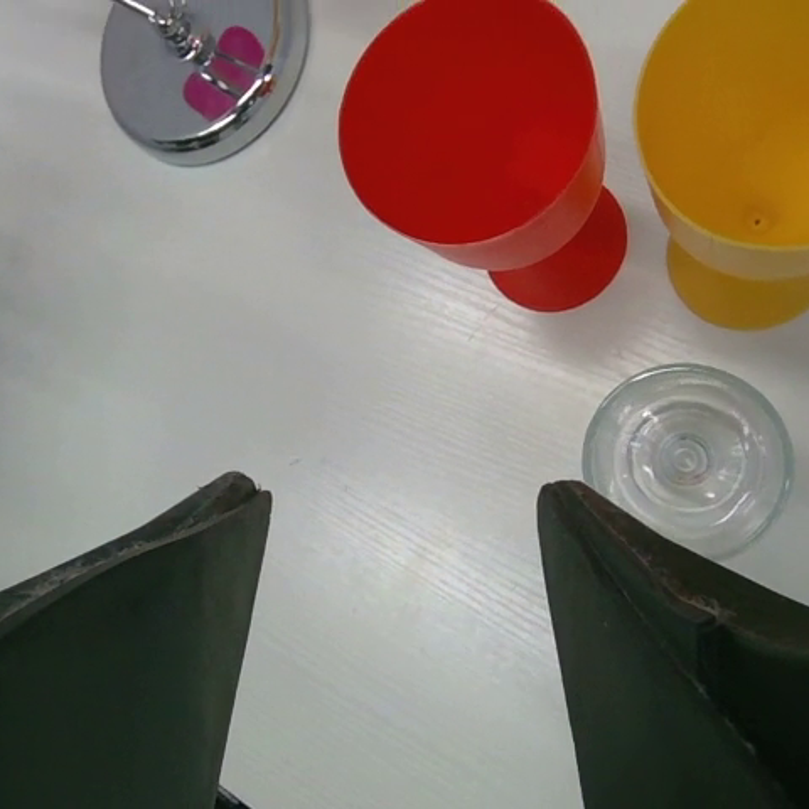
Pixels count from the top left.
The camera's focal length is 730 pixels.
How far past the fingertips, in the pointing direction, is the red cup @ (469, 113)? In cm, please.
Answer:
17.1
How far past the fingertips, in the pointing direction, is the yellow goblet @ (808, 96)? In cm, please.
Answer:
15.0
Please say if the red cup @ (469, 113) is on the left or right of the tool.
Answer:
right
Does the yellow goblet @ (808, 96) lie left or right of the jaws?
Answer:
right
